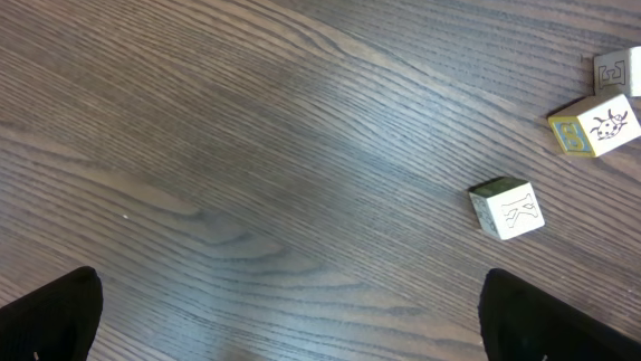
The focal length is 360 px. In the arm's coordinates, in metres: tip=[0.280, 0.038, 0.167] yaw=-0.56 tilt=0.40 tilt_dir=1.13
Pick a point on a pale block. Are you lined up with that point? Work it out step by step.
Pale block: pixel (616, 65)
Going straight down, the gripper lands at: (295, 192)
Offset right in the image ≈ 0.207 m
Offset up in the image ≈ 0.088 m
Image right, in the arm's axes = (cos(yaw), sin(yaw)) = (cos(-0.56), sin(-0.56)) = (0.847, -0.531)
Image up, in the arm's axes = (-sin(yaw), cos(yaw)) = (0.531, 0.847)
Move = offset right · image right + offset up · image up = 0.207 · (0.847, -0.531) + 0.088 · (0.531, 0.847) = (0.222, -0.035) m
New position = tip + move = (0.280, 0.038) + (0.222, -0.035) = (0.502, 0.003) m
Length of the move = √(0.222² + (-0.035)²) = 0.225 m
Lined up (within 0.02 m)? 0.225 ≥ 0.02, so no
